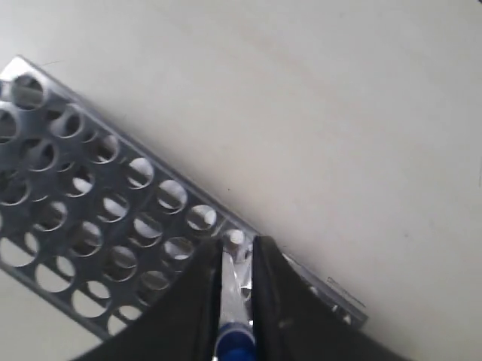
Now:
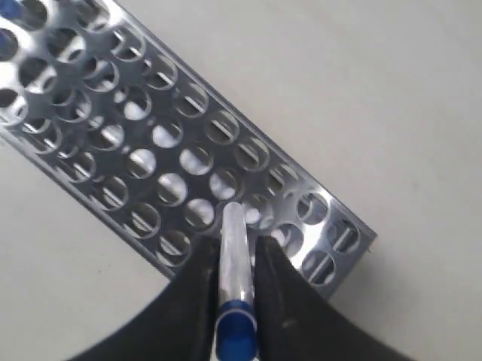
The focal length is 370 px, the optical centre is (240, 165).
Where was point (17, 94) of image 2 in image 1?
out of view
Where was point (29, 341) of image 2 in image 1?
out of view
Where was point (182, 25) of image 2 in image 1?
[134, 68]
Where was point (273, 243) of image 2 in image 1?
on the gripper
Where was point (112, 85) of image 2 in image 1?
[53, 164]
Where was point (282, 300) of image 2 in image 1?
on the gripper
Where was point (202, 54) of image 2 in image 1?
[157, 98]
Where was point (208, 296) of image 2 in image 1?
on the gripper
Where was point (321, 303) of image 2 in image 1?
on the gripper
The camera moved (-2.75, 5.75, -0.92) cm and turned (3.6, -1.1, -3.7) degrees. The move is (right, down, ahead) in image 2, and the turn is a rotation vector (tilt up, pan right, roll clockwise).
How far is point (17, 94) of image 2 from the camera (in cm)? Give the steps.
Match in image 1: out of view, so can't triangulate
Depth ≈ 23.2 cm
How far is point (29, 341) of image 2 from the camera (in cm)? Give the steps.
Match in image 1: out of view, so can't triangulate
Depth ≈ 30.0 cm
